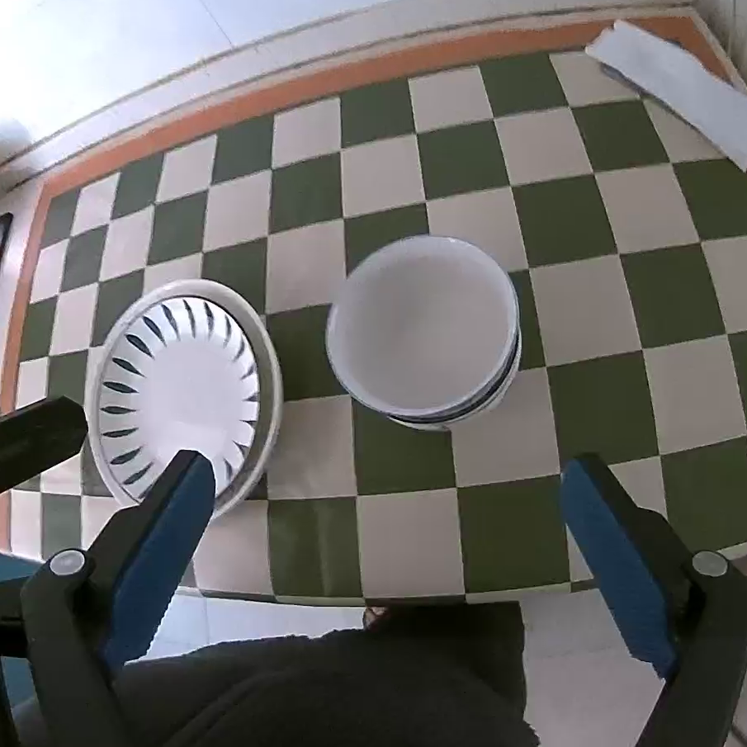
Q1. In the real world, how wide is the plain white bowl located at <423, 338> (centimetres)?
A1. about 11.6 cm

Q2. What is the distance between the camera and the white cloth located at <730, 119> (centimetres)?
A2. about 36.8 cm

Q3. Estimate the camera's range to the plain white bowl located at <423, 338>. Use centimetres.
A3. about 30.4 cm

